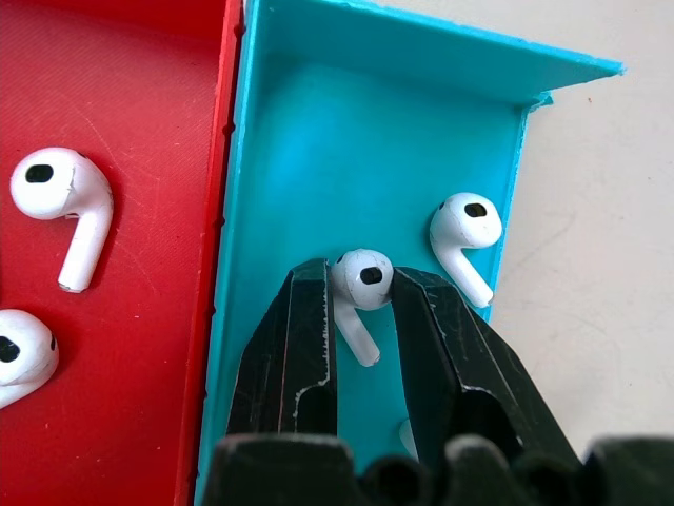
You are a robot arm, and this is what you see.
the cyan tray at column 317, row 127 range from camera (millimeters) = 104
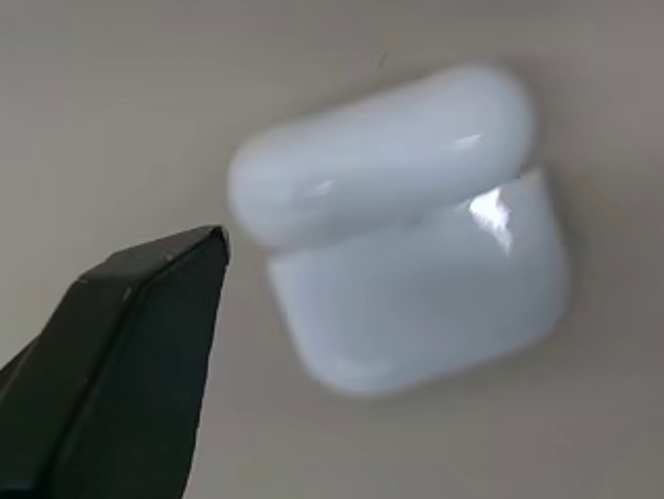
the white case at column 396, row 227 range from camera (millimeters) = 129
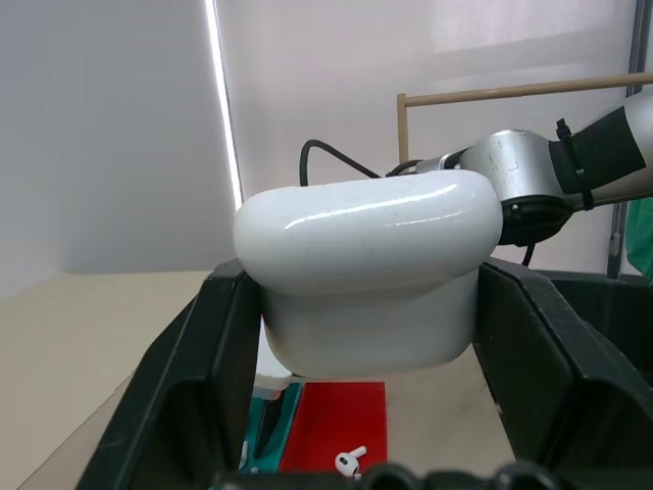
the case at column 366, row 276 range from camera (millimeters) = 77
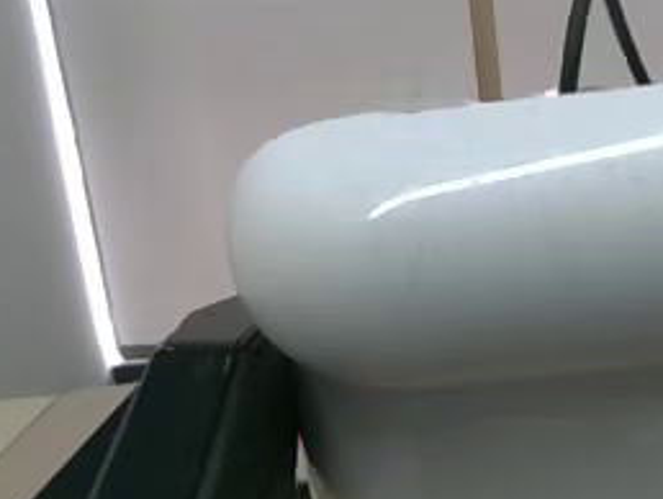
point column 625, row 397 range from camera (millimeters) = 85
